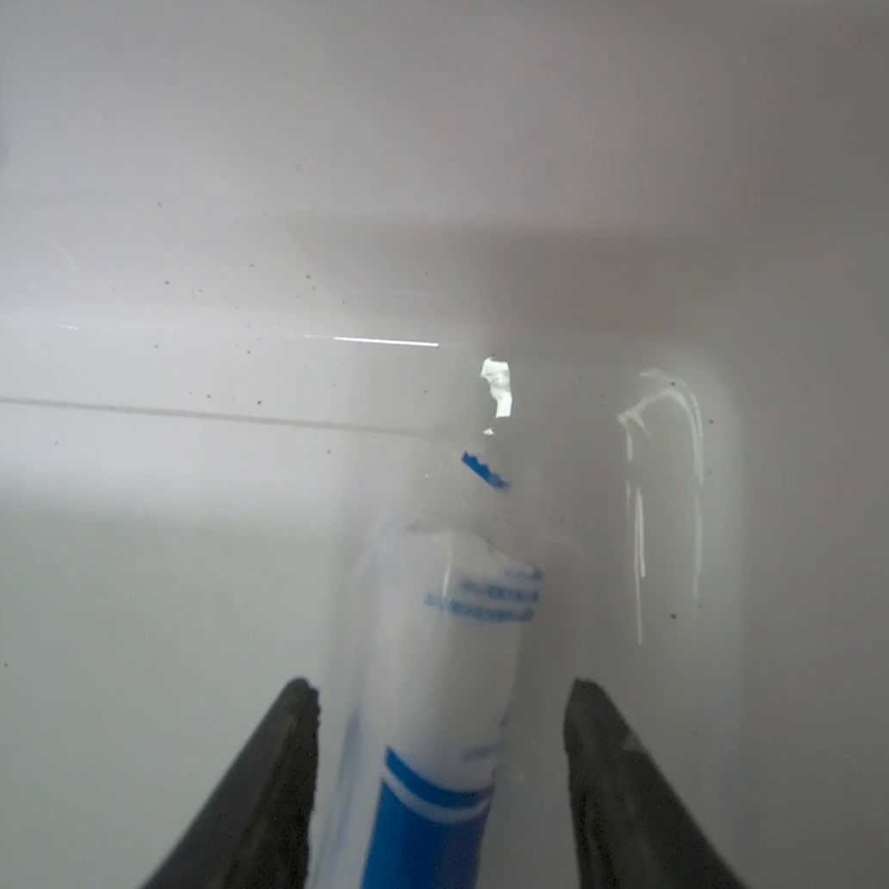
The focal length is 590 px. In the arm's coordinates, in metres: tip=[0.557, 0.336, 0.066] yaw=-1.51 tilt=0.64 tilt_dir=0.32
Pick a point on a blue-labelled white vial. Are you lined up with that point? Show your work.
Blue-labelled white vial: pixel (452, 660)
Where the gripper would land if it went straight down: (434, 692)
Offset right in the image ≈ 0.003 m
Offset up in the image ≈ 0.004 m
Image right, in the arm's axes = (cos(yaw), sin(yaw)) = (cos(-1.51), sin(-1.51)) = (0.061, -0.998)
Image up, in the arm's axes = (-sin(yaw), cos(yaw)) = (0.998, 0.061)
Move = offset right × image right + offset up × image up = 0.003 × (0.061, -0.998) + 0.004 × (0.998, 0.061) = (0.004, -0.003) m
Target = tip + move = (0.557, 0.336) + (0.004, -0.003) = (0.561, 0.333) m
Length of the move = √(0.004² + (-0.003)²) = 0.005 m
Lined up (within 0.02 m)? 0.005 < 0.02, so yes
